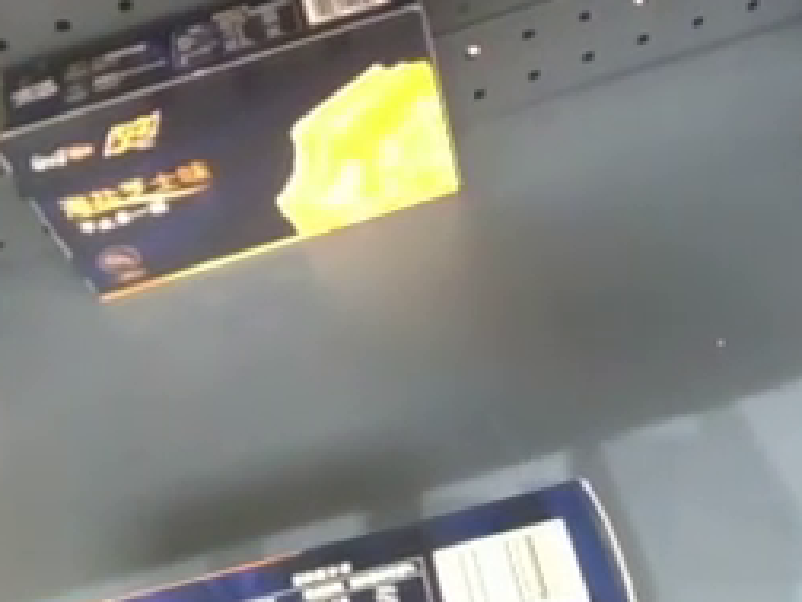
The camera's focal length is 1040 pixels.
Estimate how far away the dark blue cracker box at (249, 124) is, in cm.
39.2
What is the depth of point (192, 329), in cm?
43.0
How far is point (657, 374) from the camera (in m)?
0.373
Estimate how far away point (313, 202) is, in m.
0.433
